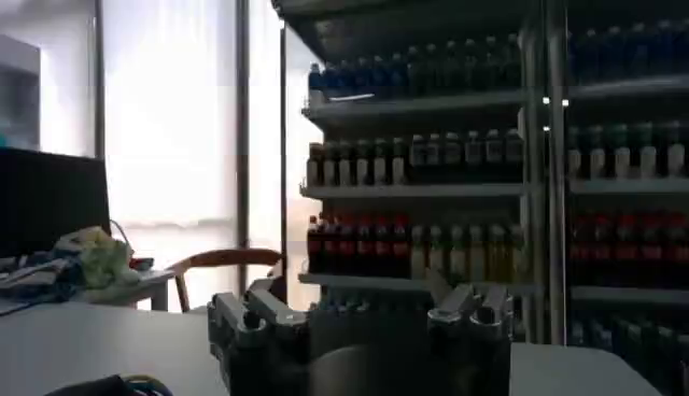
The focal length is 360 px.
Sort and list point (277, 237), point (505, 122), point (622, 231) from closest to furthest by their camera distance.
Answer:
point (622, 231) < point (505, 122) < point (277, 237)

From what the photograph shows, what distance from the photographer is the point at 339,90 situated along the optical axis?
60.16 inches

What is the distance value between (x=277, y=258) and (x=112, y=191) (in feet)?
4.865

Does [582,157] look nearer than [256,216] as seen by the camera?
Yes

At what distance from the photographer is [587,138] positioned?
4.015ft

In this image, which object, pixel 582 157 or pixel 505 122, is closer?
pixel 582 157

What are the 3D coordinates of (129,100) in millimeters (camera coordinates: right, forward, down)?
(-1542, 2492, -734)

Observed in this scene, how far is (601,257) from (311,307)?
44.50 inches

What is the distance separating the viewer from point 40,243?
1118mm

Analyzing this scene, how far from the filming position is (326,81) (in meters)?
1.541

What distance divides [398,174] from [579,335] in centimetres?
84.7

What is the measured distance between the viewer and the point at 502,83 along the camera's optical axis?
1341 millimetres

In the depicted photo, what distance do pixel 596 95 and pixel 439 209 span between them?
744mm

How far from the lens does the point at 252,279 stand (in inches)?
87.80

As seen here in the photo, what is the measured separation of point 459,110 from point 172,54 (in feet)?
6.643

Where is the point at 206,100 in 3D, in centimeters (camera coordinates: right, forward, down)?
(-93.5, 233.4, -68.5)

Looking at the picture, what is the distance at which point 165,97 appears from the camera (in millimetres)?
2415

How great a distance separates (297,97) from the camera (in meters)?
2.052

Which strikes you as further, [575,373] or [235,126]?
[235,126]

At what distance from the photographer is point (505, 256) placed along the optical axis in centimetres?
127.4

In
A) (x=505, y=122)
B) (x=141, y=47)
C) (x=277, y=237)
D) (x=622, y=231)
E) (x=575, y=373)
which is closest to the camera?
(x=575, y=373)

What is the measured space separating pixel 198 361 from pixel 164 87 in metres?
2.374

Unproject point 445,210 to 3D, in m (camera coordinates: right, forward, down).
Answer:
(0.450, 1.659, 0.025)
